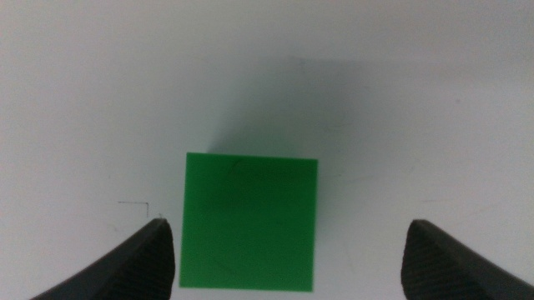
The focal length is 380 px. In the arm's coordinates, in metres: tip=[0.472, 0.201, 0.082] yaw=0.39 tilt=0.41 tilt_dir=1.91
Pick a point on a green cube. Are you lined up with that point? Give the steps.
Green cube: pixel (249, 232)
Spot straight below the gripper: (283, 236)
Error right in the picture ≈ -0.012 m
Error up in the picture ≈ 0.002 m
Picture right, in the arm's axes = (cos(yaw), sin(yaw)) = (cos(0.39), sin(0.39)) = (0.925, 0.380)
Picture up, in the arm's axes = (-sin(yaw), cos(yaw)) = (-0.380, 0.925)
Move = error right × picture right + error up × picture up = -0.012 × (0.925, 0.380) + 0.002 × (-0.380, 0.925) = (-0.012, -0.003) m
Target = tip + move = (0.472, 0.201) + (-0.012, -0.003) = (0.460, 0.198) m
Distance to move = √((-0.012)² + (-0.003)²) = 0.012 m
Lined up (within 0.02 m)? 0.012 < 0.02, so yes
